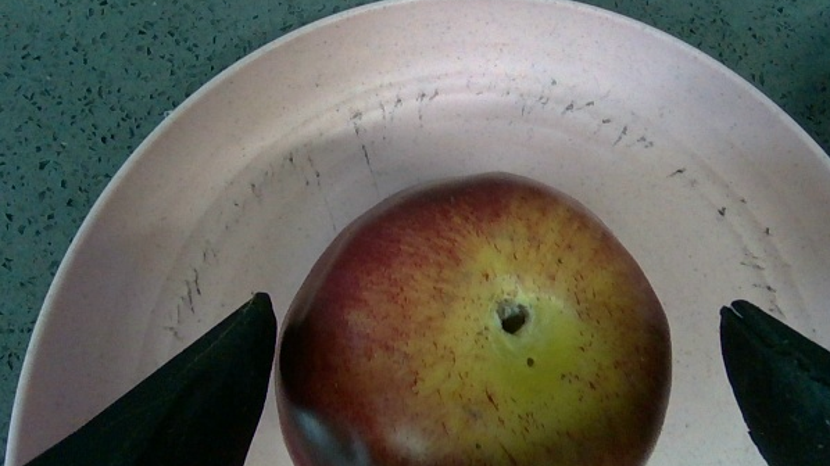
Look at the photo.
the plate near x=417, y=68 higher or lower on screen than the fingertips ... Higher
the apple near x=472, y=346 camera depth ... 8.5 cm
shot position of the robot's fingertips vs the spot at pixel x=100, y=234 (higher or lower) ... Lower
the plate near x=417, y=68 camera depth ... 17.1 cm
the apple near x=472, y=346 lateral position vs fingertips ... Left 0.4 cm
